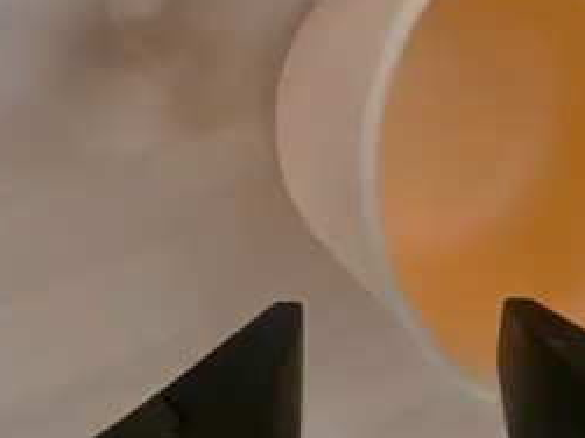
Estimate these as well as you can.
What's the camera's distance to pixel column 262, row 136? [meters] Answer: about 0.201 m
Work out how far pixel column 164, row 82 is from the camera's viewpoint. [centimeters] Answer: about 19.2 cm
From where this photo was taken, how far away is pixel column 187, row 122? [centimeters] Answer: about 19.5 cm
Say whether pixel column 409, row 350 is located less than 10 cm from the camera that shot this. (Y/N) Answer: N
